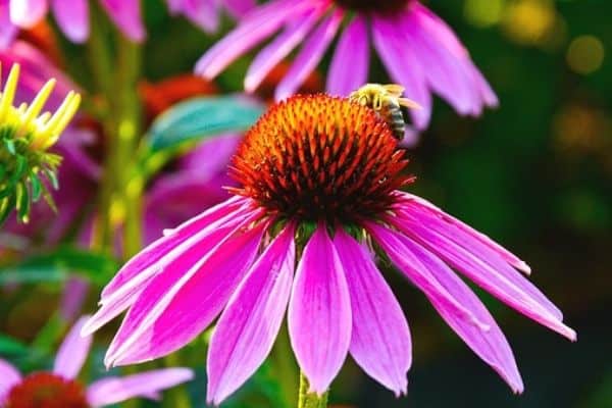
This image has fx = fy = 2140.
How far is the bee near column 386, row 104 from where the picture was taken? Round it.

About 45 cm.

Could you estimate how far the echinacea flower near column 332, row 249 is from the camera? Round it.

About 39 cm.

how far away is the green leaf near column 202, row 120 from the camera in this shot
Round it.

About 54 cm.

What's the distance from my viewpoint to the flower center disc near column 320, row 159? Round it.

About 42 cm.

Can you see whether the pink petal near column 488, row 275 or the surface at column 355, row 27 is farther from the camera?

The surface at column 355, row 27.

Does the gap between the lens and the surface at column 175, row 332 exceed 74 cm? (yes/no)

No.

